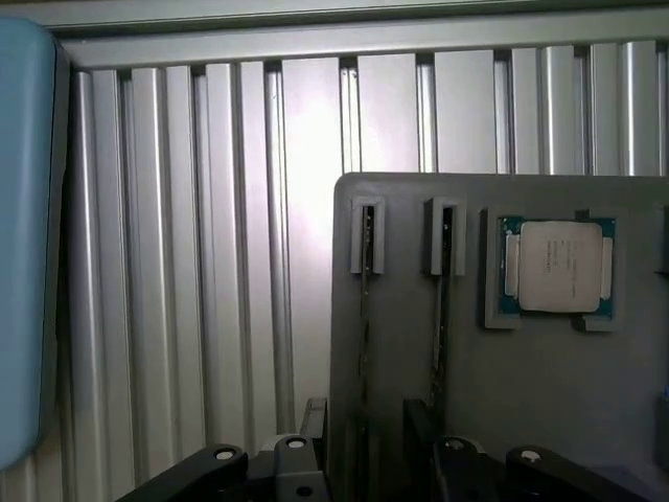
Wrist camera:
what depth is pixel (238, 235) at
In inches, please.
8.5 inches
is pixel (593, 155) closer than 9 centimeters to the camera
No
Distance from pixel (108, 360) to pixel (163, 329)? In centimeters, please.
3.5 centimeters
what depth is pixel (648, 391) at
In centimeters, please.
20.1 centimeters
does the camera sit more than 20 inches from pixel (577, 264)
No
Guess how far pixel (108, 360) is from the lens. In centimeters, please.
21.9 centimeters
